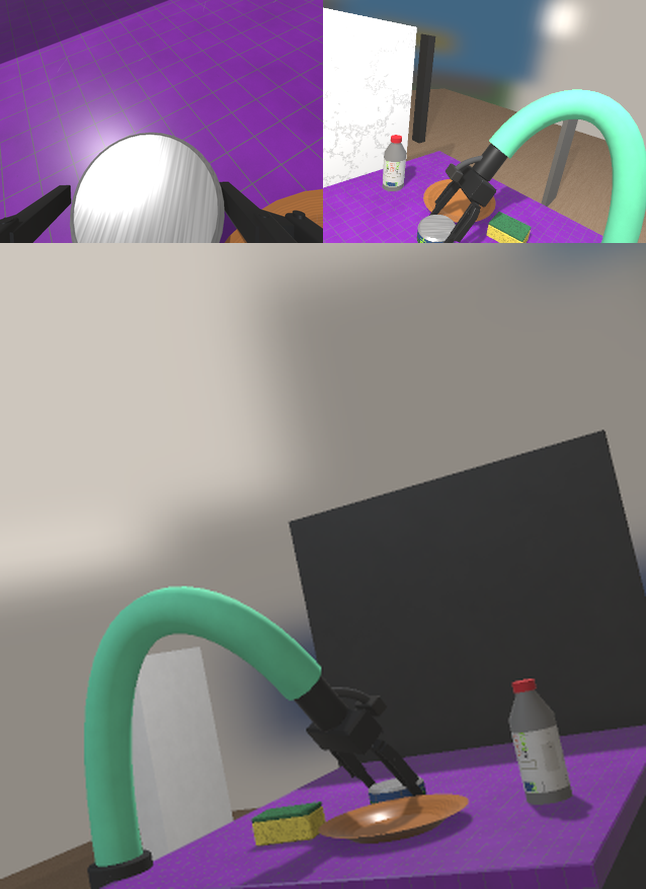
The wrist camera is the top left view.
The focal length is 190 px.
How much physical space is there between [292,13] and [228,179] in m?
0.230

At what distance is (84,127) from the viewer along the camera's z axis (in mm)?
175

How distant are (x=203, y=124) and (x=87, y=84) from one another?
0.127 m

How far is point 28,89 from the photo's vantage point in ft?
0.679

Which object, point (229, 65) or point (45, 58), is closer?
point (229, 65)

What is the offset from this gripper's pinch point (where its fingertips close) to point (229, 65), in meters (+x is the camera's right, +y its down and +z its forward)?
(0.082, -0.105, 0.071)

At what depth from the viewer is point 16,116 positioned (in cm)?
18.8

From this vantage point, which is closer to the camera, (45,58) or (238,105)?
(238,105)

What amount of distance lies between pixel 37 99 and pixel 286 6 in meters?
0.317

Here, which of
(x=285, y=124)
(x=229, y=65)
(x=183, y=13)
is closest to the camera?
(x=285, y=124)

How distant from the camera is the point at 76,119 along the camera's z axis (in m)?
0.181

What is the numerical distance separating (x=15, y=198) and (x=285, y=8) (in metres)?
0.349

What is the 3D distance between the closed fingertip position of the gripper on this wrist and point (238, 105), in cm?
11.0

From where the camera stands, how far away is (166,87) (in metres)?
0.192

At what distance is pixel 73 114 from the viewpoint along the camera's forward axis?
183 mm

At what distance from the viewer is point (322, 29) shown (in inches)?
8.59

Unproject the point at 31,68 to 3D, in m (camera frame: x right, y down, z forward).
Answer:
(-0.152, -0.062, 0.226)

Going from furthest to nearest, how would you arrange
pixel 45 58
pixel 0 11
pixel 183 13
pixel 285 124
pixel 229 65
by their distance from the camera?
pixel 0 11
pixel 183 13
pixel 45 58
pixel 229 65
pixel 285 124

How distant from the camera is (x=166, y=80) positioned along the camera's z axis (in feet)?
0.645

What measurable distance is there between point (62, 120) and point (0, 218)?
8.5 centimetres

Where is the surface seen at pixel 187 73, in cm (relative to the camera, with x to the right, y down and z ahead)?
(2.7, -5.0, 20.0)

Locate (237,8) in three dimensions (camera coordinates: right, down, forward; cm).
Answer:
(10.0, -14.7, 25.4)

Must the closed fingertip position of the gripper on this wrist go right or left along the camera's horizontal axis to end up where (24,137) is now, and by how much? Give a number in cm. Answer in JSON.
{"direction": "left", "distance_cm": 11.2}

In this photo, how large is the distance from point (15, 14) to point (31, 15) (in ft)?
0.095

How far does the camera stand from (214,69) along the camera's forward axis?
20.0 cm
